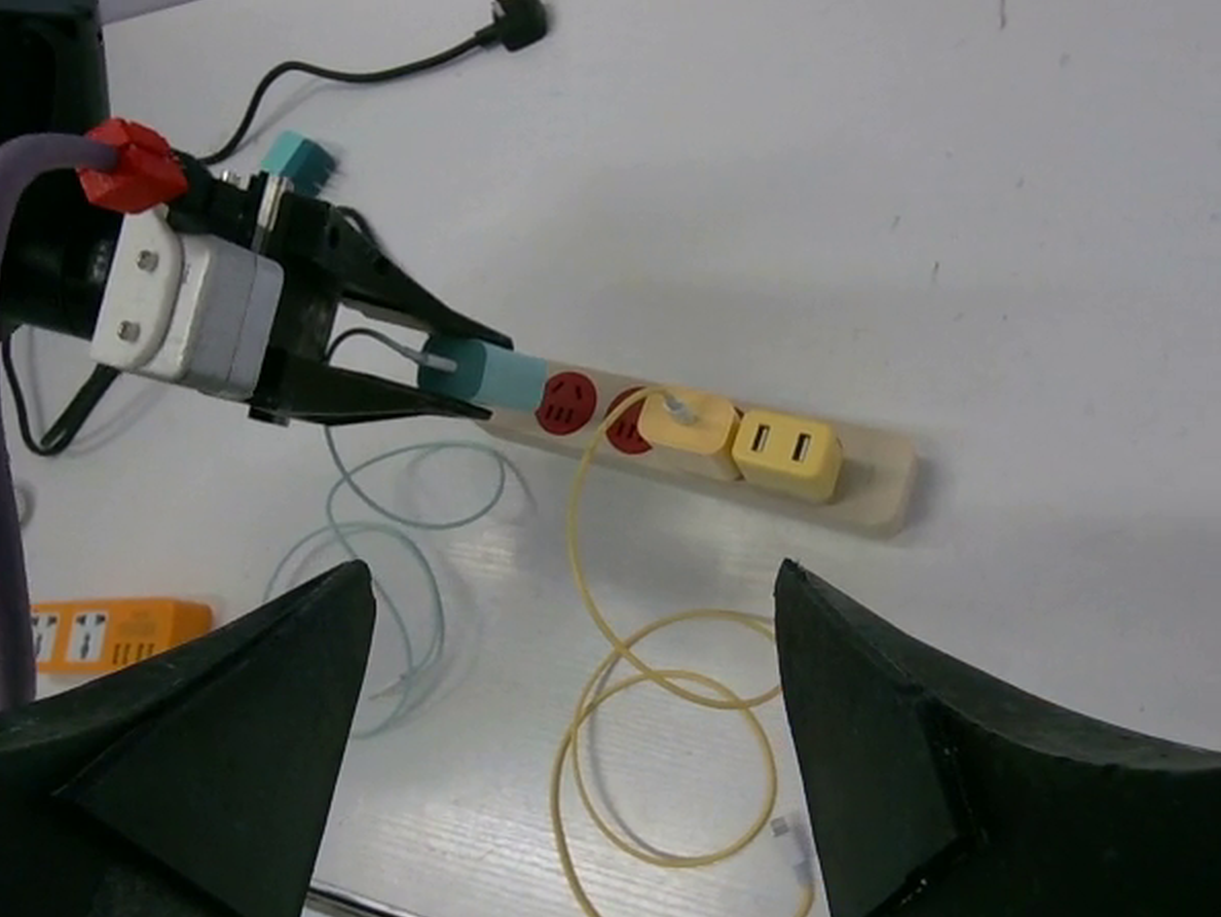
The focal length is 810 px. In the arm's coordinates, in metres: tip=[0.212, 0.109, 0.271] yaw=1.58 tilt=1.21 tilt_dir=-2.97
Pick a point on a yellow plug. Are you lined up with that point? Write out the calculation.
Yellow plug: pixel (784, 453)
Going straight down, the gripper lands at: (817, 676)
Gap right in the image ≈ 0.006 m (measured in the arm's xy plane; from this camera angle, the point appears left of the landing spot)
Gap up in the image ≈ 0.087 m
Image right, in the arm's axes = (cos(yaw), sin(yaw)) = (cos(1.58), sin(1.58)) = (-0.009, 1.000)
Image up, in the arm's axes = (-sin(yaw), cos(yaw)) = (-1.000, -0.009)
Move = gap right * image right + gap up * image up = 0.006 * (-0.009, 1.000) + 0.087 * (-1.000, -0.009) = (-0.087, 0.005) m
New position = tip + move = (0.212, 0.109) + (-0.087, 0.005) = (0.125, 0.114) m
Distance to move = sqrt((-0.087)^2 + 0.005^2) = 0.087 m
Lined up (within 0.02 m)? 0.087 >= 0.02, so no
